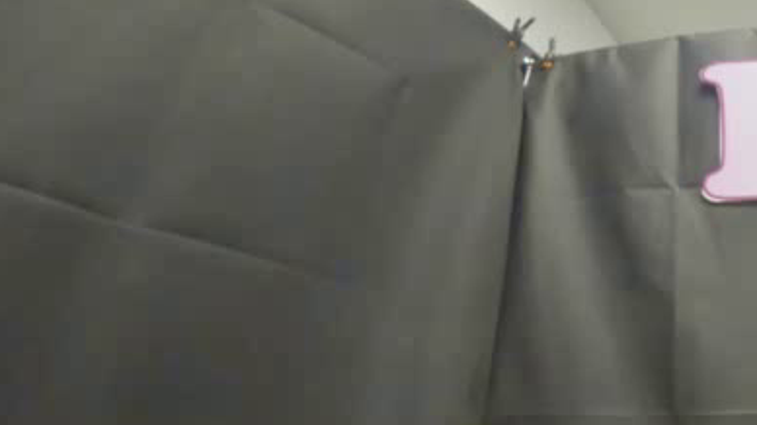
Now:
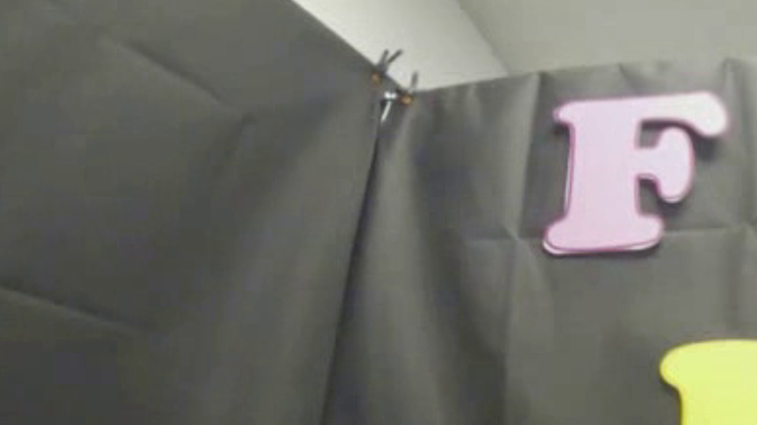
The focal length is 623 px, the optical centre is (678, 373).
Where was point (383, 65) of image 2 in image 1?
[518, 32]
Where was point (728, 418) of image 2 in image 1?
out of view
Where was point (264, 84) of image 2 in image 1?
[414, 48]
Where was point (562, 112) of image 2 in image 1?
[707, 72]
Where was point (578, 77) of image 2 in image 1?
[716, 40]
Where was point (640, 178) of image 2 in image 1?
out of view
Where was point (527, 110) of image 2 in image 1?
[672, 71]
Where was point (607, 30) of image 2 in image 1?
out of view
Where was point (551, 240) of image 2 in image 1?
[709, 189]
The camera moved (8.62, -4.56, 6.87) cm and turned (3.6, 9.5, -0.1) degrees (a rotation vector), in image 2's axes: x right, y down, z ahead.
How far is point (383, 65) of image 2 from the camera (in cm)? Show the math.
Match in image 1: (518, 32)
Lens distortion: too large to triangulate
Depth by eye: about 108.4 cm
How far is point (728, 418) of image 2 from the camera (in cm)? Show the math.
Match in image 1: out of view, so can't triangulate
Depth by eye: about 79.9 cm
